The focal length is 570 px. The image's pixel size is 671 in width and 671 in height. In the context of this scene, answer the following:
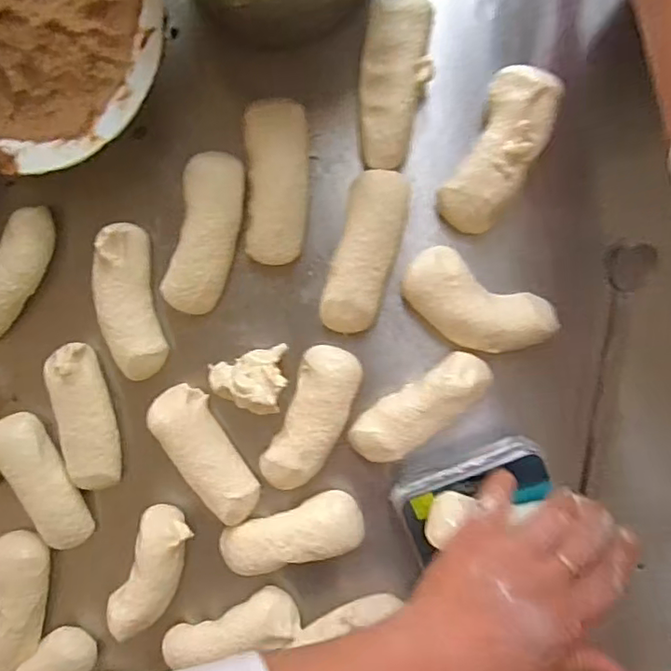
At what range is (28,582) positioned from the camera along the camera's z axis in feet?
1.368

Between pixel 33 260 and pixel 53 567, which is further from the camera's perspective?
pixel 53 567

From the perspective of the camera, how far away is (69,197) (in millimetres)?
425

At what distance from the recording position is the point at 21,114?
36.9 centimetres

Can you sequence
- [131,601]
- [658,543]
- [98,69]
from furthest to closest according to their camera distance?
[658,543], [131,601], [98,69]

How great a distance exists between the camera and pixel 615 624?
0.562m

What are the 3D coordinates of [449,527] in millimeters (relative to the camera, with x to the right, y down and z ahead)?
(70, 121, 364)

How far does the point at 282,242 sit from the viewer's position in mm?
405

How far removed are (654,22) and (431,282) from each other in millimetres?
181

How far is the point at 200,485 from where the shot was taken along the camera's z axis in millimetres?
401

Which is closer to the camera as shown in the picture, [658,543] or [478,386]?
[478,386]

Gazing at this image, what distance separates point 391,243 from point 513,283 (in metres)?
0.253

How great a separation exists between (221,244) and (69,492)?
223 mm

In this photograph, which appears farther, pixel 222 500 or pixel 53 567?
pixel 53 567

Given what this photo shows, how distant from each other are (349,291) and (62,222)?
0.762ft

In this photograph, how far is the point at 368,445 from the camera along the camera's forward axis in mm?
404

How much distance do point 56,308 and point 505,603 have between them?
37.6cm

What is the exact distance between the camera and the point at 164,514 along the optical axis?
423mm

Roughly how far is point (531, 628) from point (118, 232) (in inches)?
13.49

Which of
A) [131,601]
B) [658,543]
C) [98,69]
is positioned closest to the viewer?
[98,69]

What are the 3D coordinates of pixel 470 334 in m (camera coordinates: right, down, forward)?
(0.089, -0.001, 0.395)

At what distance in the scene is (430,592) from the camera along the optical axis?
1.029 feet

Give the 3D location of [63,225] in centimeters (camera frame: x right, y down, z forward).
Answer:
(-21.3, -8.7, 43.0)
